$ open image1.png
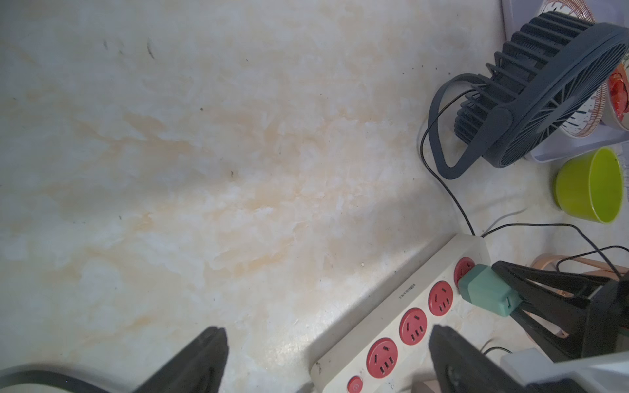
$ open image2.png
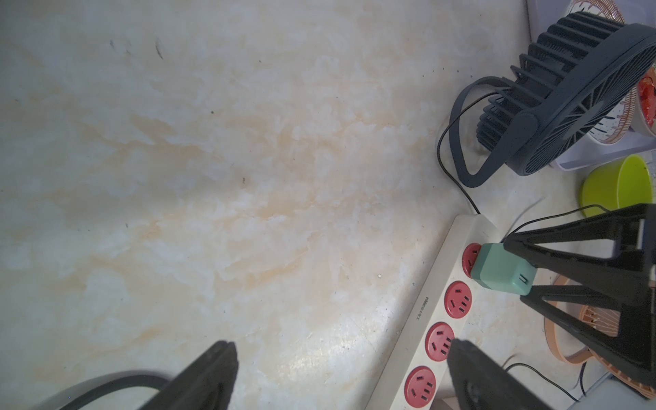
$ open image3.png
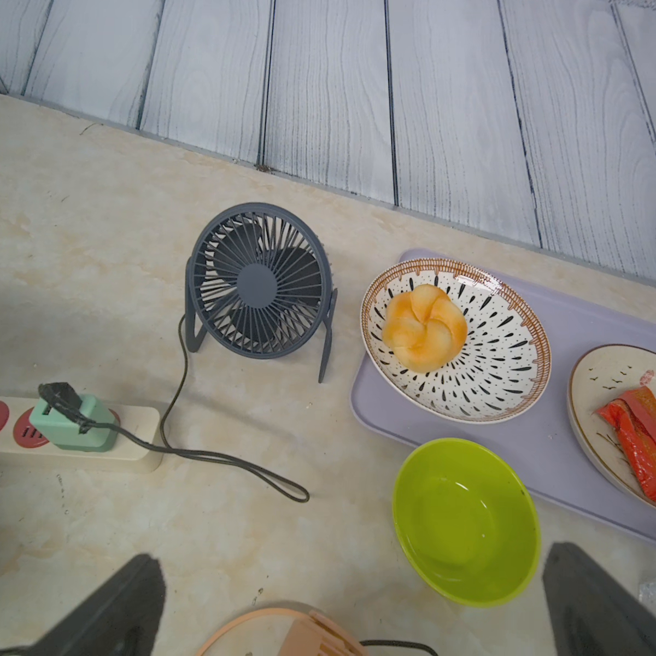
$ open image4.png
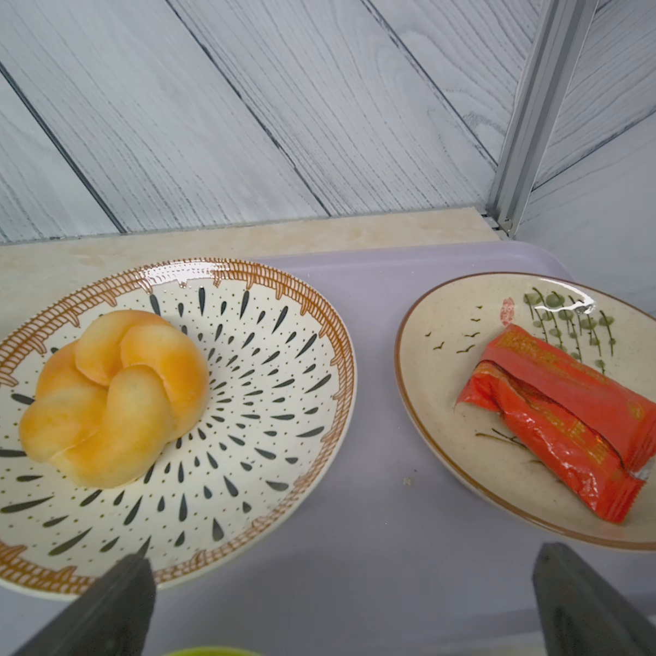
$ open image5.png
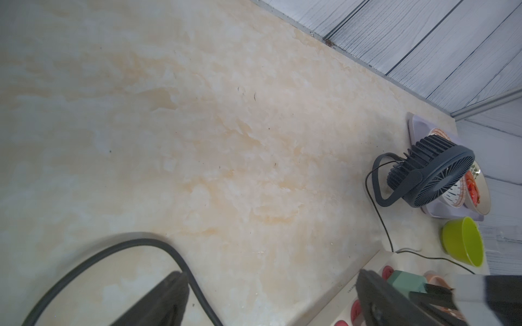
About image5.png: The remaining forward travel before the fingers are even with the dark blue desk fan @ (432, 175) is 202 mm.
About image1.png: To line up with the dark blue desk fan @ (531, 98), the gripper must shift right.
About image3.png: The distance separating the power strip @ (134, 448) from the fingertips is 264 mm.
